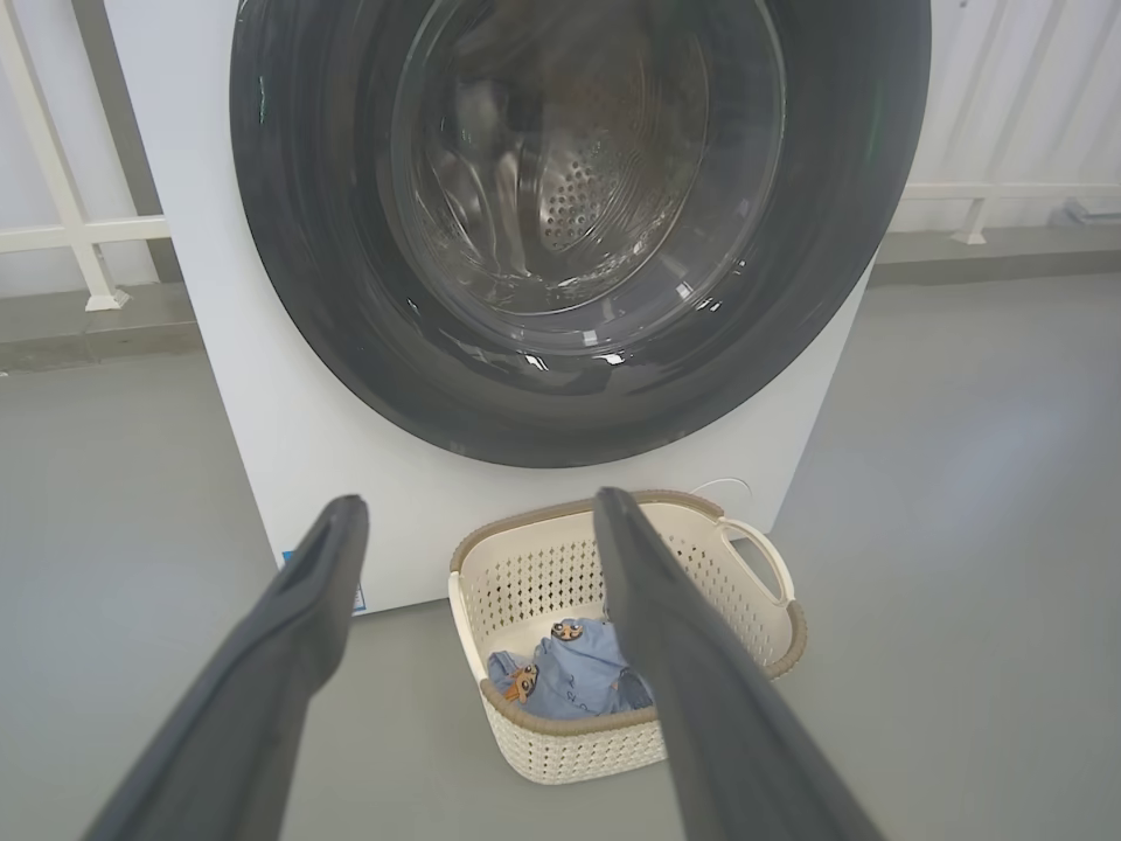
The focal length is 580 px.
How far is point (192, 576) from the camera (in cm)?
67.3
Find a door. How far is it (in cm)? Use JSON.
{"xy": [298, 269], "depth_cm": 37.6}
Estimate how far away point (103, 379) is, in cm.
108.6
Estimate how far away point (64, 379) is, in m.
1.09
